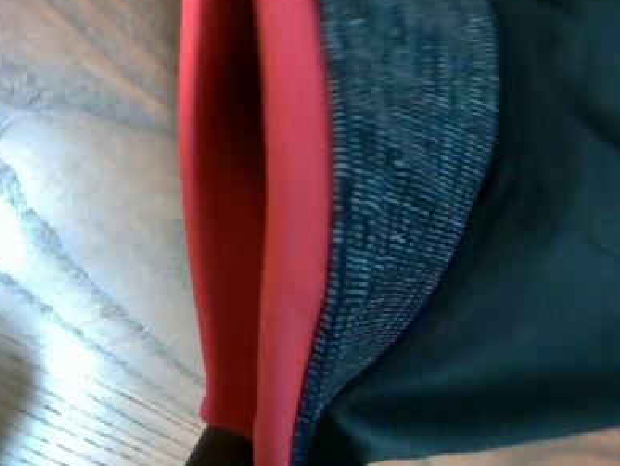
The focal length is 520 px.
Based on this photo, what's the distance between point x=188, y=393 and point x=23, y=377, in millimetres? 63 millimetres
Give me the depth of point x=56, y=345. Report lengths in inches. 7.2 inches
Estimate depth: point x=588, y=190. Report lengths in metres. 0.233 metres
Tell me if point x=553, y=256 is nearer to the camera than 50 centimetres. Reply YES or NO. YES
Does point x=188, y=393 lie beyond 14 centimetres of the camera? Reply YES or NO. YES
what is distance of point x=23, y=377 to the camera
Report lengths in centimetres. 18.3 centimetres
